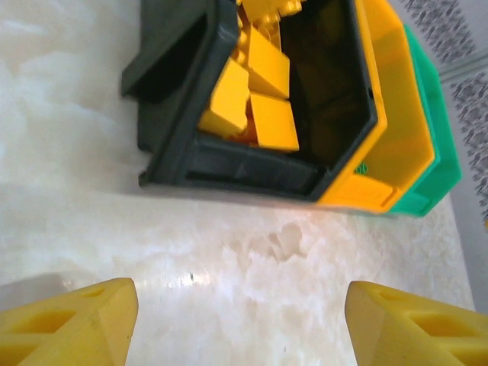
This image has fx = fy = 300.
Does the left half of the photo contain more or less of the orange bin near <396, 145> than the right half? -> less
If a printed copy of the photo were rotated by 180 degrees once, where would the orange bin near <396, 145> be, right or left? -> left
